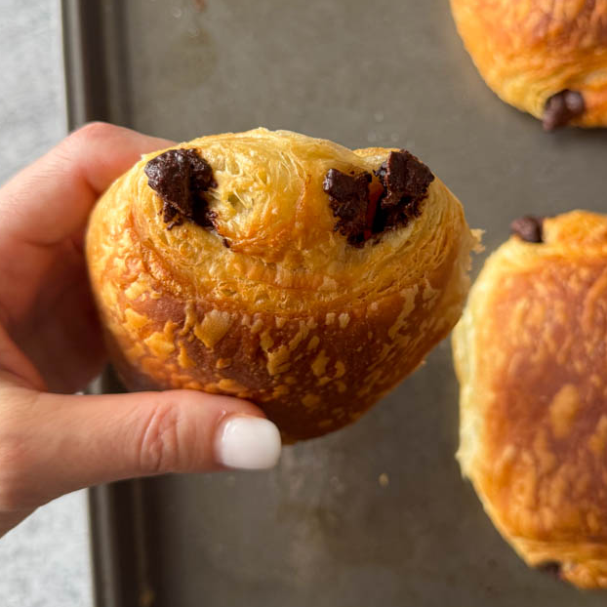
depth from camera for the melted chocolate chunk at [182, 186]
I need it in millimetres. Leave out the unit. 275
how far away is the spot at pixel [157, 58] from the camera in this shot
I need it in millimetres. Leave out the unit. 459
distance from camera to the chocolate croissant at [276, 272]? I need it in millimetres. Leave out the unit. 282
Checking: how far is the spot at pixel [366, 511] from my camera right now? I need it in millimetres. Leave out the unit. 437
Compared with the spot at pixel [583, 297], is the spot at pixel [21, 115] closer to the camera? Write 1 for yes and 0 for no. 0
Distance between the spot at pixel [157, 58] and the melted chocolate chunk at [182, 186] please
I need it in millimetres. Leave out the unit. 194
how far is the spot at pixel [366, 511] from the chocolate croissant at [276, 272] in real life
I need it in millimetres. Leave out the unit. 178
